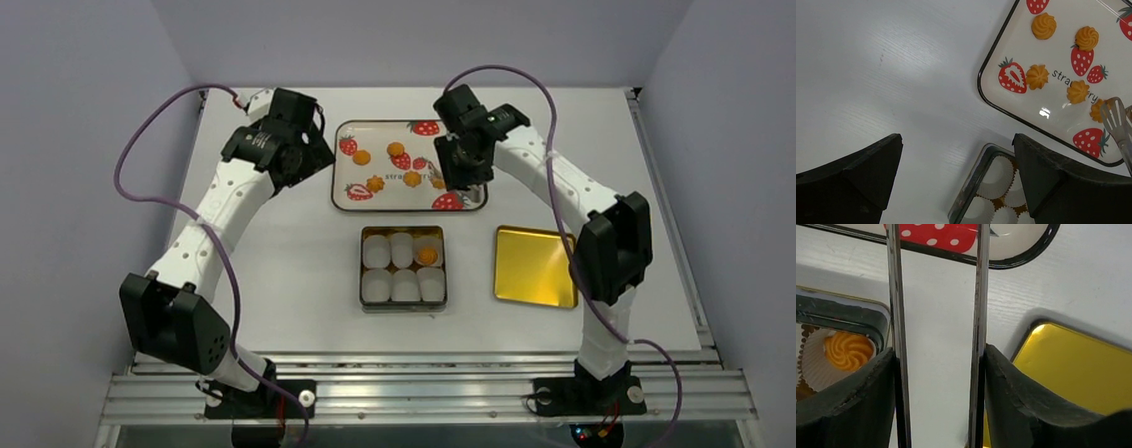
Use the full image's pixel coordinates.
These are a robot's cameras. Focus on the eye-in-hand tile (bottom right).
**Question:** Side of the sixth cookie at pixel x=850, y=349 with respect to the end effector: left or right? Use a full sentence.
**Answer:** To line up with the sixth cookie at pixel x=850, y=349, the gripper must shift left.

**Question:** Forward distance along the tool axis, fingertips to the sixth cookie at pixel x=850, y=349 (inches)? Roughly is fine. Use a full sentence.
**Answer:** To be level with the sixth cookie at pixel x=850, y=349, the gripper must still advance 3 in.

